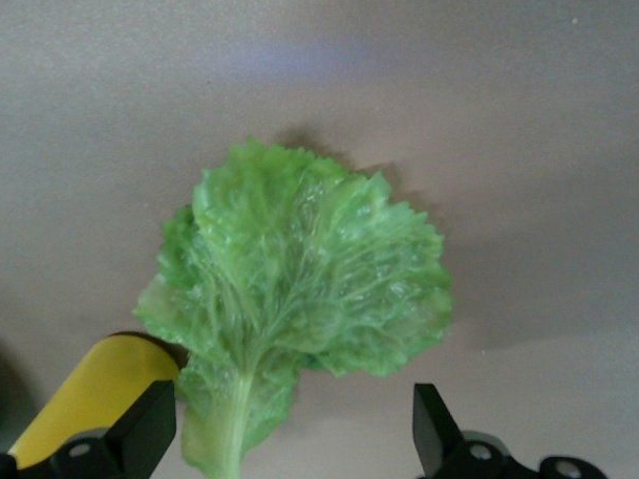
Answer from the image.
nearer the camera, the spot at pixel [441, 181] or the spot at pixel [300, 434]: The spot at pixel [441, 181].
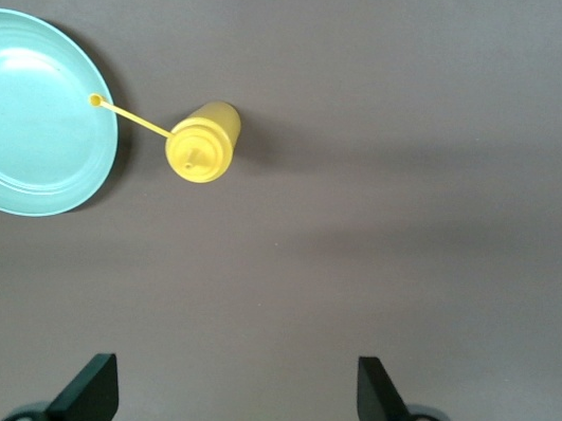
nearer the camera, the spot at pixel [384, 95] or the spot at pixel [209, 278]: The spot at pixel [384, 95].
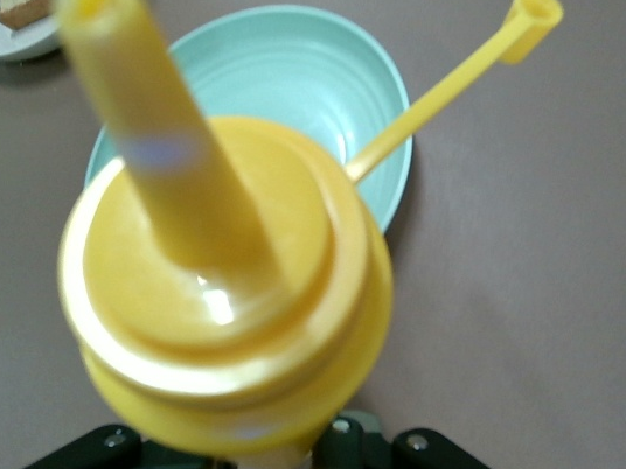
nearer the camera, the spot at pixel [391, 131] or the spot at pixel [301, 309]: The spot at pixel [301, 309].
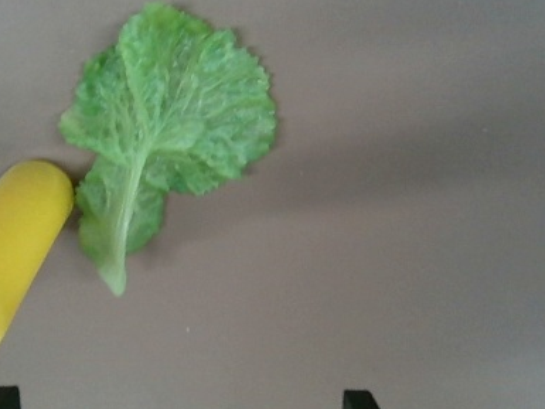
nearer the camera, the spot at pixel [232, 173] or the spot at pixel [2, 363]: The spot at pixel [232, 173].
